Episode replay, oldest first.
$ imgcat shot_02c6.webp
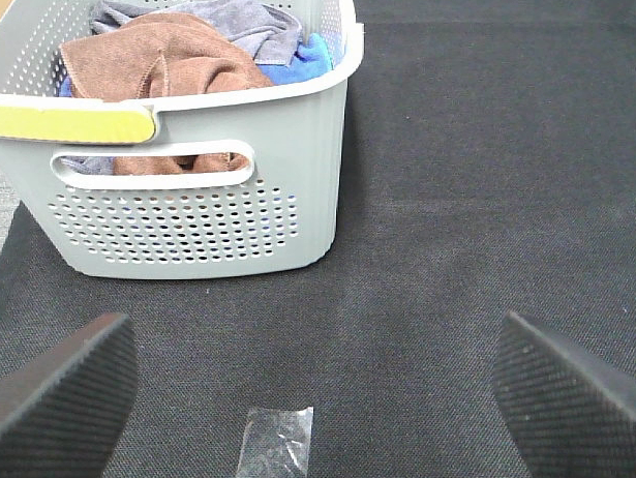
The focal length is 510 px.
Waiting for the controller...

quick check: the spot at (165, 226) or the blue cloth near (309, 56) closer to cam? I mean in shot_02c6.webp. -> The spot at (165, 226).
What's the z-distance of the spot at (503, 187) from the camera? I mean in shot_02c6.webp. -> 49.1 centimeters.
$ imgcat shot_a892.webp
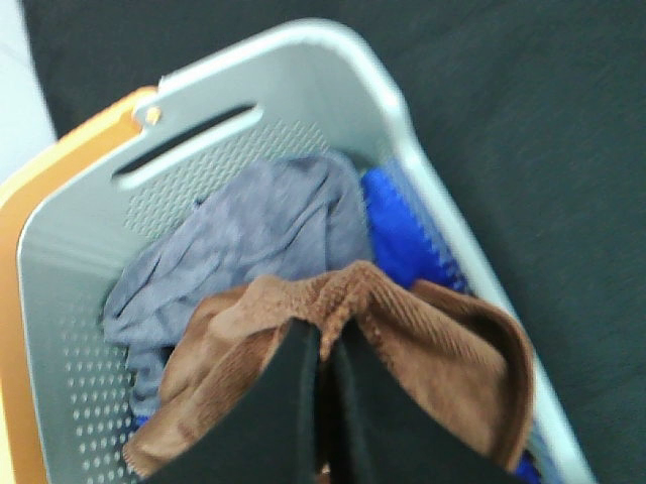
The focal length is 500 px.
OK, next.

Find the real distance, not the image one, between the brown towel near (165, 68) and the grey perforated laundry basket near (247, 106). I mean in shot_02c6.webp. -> 13.2 centimeters.
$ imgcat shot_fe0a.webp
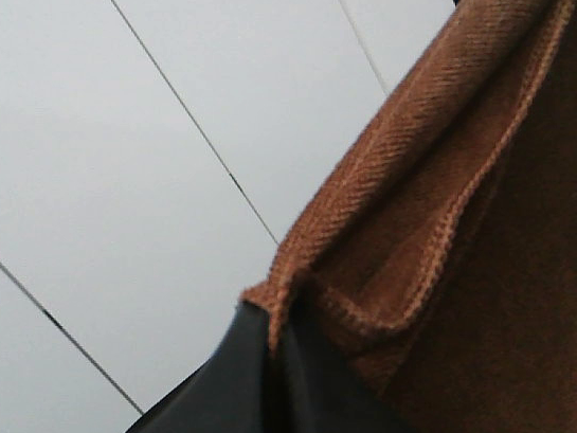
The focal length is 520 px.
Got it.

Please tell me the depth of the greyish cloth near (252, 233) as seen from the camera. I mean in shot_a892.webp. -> 40.8 centimeters.
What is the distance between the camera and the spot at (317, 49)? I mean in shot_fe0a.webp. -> 99.0 centimeters.
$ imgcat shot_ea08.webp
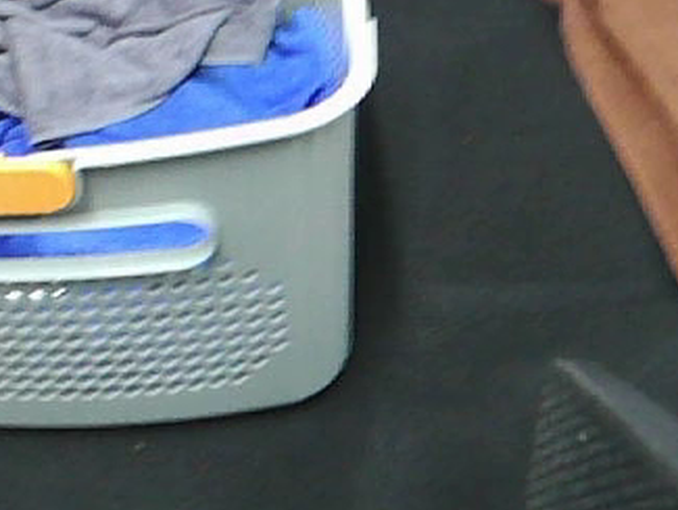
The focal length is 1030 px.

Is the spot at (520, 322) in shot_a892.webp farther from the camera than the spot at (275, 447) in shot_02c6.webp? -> Yes.
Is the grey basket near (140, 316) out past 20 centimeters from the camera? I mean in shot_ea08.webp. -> Yes.
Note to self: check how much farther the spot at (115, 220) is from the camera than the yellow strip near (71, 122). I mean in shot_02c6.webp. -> 8.1 centimeters.
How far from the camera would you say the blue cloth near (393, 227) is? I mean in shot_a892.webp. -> 39.0 centimeters.
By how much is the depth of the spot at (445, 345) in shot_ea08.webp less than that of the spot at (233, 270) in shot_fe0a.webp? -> 45.0 centimeters.
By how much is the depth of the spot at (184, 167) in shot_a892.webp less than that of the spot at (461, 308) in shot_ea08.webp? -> 19.0 centimeters.
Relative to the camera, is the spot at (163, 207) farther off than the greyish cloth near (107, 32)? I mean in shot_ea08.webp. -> No.
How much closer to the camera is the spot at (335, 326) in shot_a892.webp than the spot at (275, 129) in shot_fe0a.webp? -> 87.6 centimeters.
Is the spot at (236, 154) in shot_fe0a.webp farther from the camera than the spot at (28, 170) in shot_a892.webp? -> Yes.
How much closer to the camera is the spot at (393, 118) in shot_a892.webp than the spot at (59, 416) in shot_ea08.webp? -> 22.6 centimeters.
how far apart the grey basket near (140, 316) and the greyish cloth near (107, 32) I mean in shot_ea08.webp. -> 29.6 centimeters.
